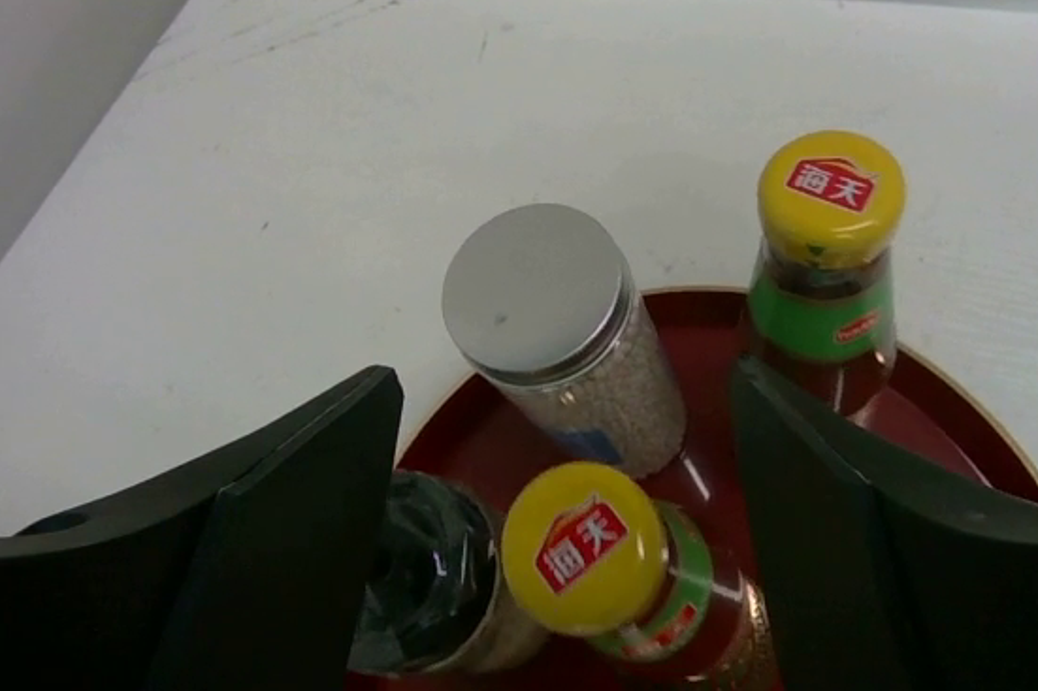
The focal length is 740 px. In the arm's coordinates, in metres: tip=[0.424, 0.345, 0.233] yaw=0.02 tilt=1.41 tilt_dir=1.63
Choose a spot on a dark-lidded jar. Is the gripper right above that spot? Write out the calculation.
Dark-lidded jar: pixel (426, 569)
Going straight down, the gripper lands at: (690, 561)
Offset right in the image: about -0.070 m
Offset up in the image: about -0.018 m
Image right, in the arm's axes = (cos(yaw), sin(yaw)) = (cos(0.02), sin(0.02)) = (1.000, 0.020)
Image up, in the arm's axes = (-sin(yaw), cos(yaw)) = (-0.020, 1.000)
Move = offset right * image right + offset up * image up = -0.070 * (1.000, 0.020) + (-0.018) * (-0.020, 1.000) = (-0.070, -0.019) m
Goal = tip + move = (0.424, 0.345) + (-0.070, -0.019) = (0.354, 0.326) m
Length of the move = sqrt((-0.070)^2 + (-0.019)^2) = 0.073 m
Lined up (within 0.02 m)? 0.073 >= 0.02, so no
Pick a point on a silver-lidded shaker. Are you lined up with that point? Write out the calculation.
Silver-lidded shaker: pixel (539, 300)
Going straight down, the gripper lands at: (690, 561)
Offset right in the image: about -0.022 m
Offset up in the image: about 0.049 m
Image right, in the arm's axes = (cos(yaw), sin(yaw)) = (cos(0.02), sin(0.02)) = (1.000, 0.020)
Image up, in the arm's axes = (-sin(yaw), cos(yaw)) = (-0.020, 1.000)
Move = offset right * image right + offset up * image up = -0.022 * (1.000, 0.020) + 0.049 * (-0.020, 1.000) = (-0.023, 0.049) m
Goal = tip + move = (0.424, 0.345) + (-0.023, 0.049) = (0.401, 0.394) m
Length of the move = sqrt((-0.023)^2 + 0.049^2) = 0.054 m
Lined up (within 0.02 m)? 0.054 >= 0.02, so no
